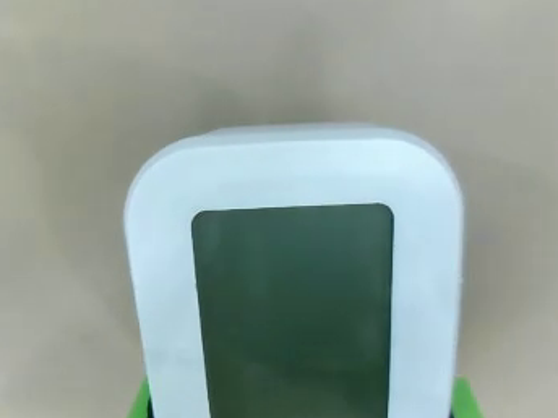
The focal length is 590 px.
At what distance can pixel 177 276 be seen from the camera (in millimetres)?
109

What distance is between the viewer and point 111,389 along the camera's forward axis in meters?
0.22

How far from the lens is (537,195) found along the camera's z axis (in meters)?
0.20

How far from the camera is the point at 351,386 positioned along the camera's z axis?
0.375 feet

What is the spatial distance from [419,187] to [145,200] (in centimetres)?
5.0

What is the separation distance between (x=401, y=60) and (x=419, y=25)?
1.3cm

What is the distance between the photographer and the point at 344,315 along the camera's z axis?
0.11 m

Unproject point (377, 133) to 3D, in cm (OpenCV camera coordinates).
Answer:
(1.8, -1.4, 10.8)

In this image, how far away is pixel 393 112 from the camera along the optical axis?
0.623 feet

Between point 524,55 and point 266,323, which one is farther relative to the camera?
point 524,55

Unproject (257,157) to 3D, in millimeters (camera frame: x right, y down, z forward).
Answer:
(-4, -9, 105)

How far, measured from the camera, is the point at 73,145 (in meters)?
0.19

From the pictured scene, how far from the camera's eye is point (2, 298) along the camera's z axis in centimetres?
20.7

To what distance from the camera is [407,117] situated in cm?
19.0

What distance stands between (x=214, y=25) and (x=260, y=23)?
15mm

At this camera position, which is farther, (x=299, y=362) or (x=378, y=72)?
(x=378, y=72)

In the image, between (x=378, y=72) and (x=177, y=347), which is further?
(x=378, y=72)

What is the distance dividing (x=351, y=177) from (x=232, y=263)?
1.06 inches

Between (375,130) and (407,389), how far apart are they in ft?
0.17

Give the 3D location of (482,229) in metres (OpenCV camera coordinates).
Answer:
(0.072, 0.007, 0.201)
